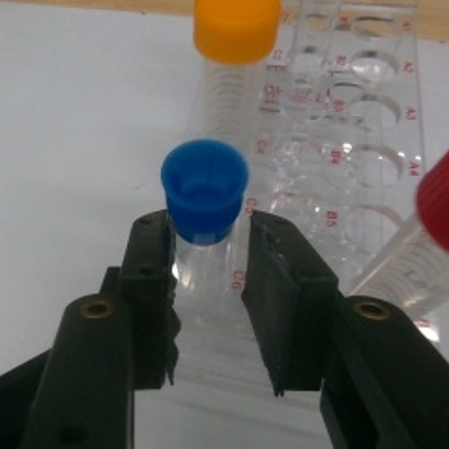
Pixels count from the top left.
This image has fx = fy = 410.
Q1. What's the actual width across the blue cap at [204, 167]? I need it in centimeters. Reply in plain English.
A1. The blue cap at [204, 167] measures 1.4 centimeters across.

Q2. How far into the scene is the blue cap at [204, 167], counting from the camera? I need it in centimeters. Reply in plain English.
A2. From the viewpoint of this photo, the blue cap at [204, 167] is 7.3 centimeters away.

